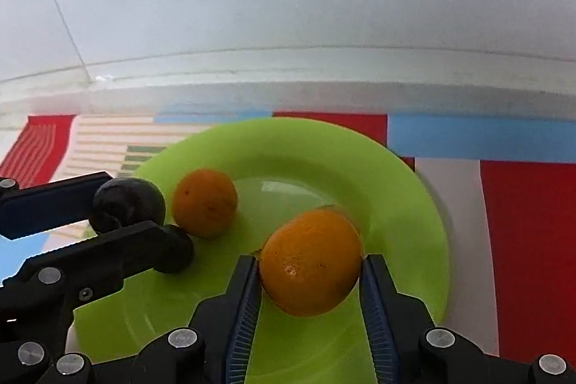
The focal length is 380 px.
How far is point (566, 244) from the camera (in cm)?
19.6
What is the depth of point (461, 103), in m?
0.260
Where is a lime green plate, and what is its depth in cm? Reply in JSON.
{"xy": [309, 382], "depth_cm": 15.8}
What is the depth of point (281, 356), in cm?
17.3
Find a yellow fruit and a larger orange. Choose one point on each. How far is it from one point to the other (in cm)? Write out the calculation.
Yellow fruit: at (205, 200), depth ≈ 21.0 cm
Larger orange: at (309, 261), depth ≈ 11.0 cm
Gap in the image plane ≈ 5.9 cm
Depth gap = 21.0 − 11.0 = 10.0 cm
Distance = √(gap in the image plane² + depth gap²) = √(5.9² + 10.0²) = 11.6 cm
